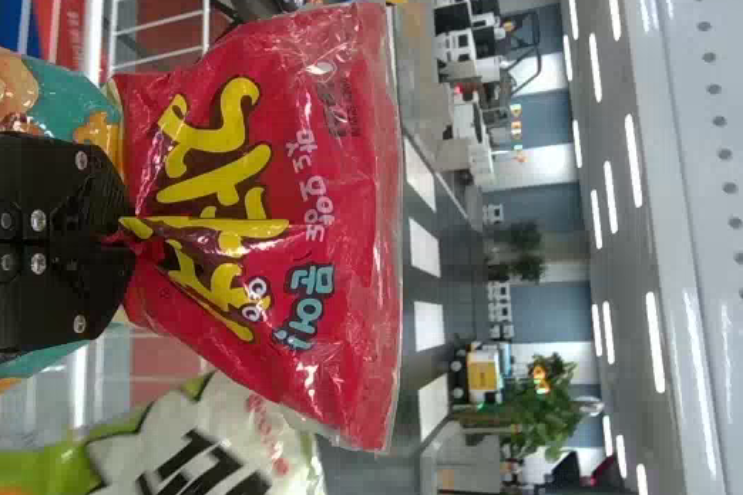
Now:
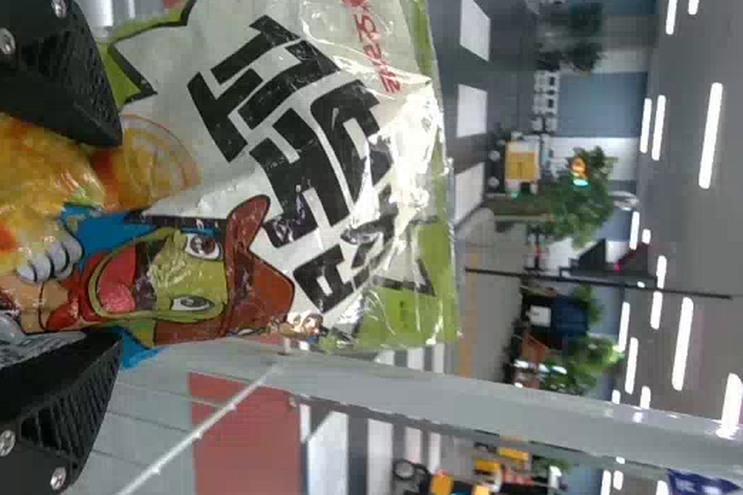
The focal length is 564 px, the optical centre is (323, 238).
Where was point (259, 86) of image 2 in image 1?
[186, 485]
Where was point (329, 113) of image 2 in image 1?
out of view
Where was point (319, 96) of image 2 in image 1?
[227, 490]
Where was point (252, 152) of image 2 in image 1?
out of view
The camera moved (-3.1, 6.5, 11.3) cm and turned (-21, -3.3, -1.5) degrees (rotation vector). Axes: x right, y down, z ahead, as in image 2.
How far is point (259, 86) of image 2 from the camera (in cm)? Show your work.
Same point in image 1: (186, 485)
Lens distortion: small
With the camera's turn undone = (186, 485) rotated by (21, 3.3, 1.5) degrees = (227, 260)
Disparity in y = 260 - 86 = 174 px
Pixels from centre = 260 - 238 = 22 px
Depth = (focal length · move down - pixels from centre · move ahead) / disparity = (564 · 6.5 - 22 · 11.3) / 174 = (3666 - 248.6) / 174 = 3417.4 / 174 = 19.6 cm
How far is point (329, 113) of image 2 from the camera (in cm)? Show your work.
Same point in image 1: out of view, so can't triangulate
Depth ≈ 19.1 cm
